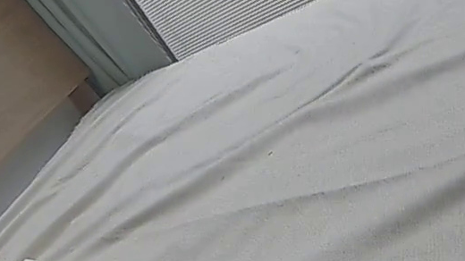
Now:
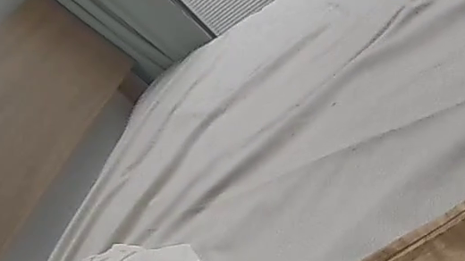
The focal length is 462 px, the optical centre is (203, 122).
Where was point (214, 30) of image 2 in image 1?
[175, 55]
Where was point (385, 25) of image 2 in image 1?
[338, 80]
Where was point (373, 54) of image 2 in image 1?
[319, 108]
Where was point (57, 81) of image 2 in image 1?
[7, 79]
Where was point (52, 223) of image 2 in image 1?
out of view
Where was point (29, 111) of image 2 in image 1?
out of view
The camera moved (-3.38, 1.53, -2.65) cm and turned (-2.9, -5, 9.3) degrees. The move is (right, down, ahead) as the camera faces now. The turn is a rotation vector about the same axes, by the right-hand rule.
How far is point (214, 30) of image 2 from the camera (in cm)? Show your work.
Match in image 1: (175, 55)
Lens distortion: small
With the camera's turn undone = (175, 55) rotated by (2.9, 5, -9.3) degrees = (203, 33)
Parallax in x = 203 - 214 = -11 px
Pixels from centre = 203 - 203 = 0 px
Depth = (focal length · move right - pixels from centre · move ahead) / parallax = (462 · (-3.38) - 0 · (-2.65)) / (-11) = (-1561.56 - 0) / (-11) = -1561.56 / (-11) = 142.0 cm
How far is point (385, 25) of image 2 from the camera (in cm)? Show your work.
Match in image 1: (338, 80)
Lens distortion: too large to triangulate
Depth by eye ≈ 61.8 cm
